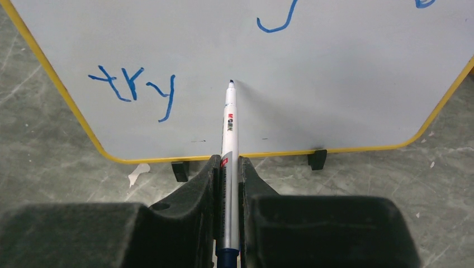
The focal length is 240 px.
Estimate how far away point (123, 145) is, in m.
0.250
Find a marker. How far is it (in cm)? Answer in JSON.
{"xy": [227, 245], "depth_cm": 9.9}
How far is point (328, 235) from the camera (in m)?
0.032
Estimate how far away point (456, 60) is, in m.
0.202
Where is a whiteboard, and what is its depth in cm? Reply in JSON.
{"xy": [344, 68], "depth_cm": 20.1}
